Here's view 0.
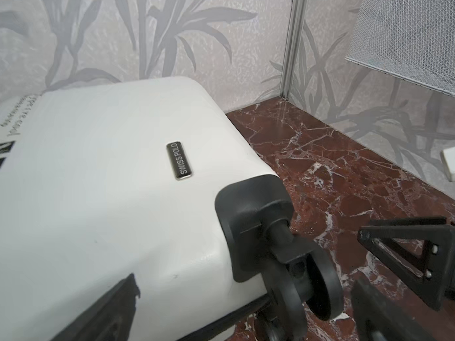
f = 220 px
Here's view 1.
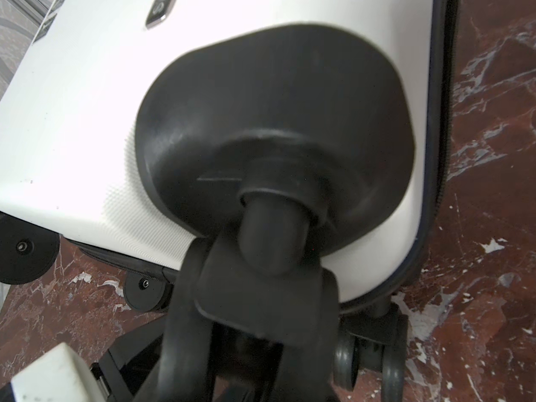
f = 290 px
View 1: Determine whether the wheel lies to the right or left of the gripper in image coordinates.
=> left
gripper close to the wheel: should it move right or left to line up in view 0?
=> right
